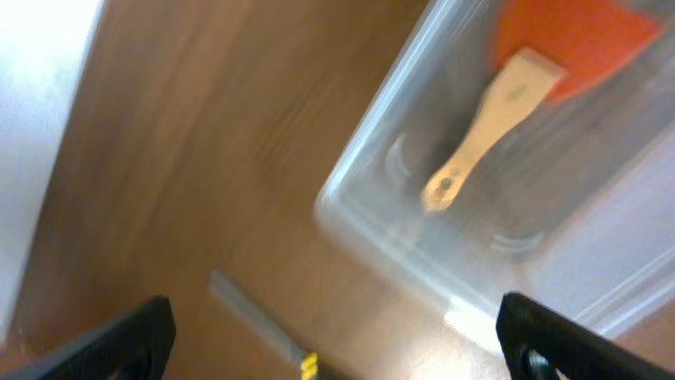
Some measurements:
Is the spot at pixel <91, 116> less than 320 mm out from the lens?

no

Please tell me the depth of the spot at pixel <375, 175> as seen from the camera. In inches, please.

12.4 in

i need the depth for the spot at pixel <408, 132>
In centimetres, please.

29.3 cm

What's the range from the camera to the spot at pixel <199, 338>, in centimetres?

46.1 cm

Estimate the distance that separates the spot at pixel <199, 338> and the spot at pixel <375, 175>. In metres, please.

0.341 m

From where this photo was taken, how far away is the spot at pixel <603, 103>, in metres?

0.244 m

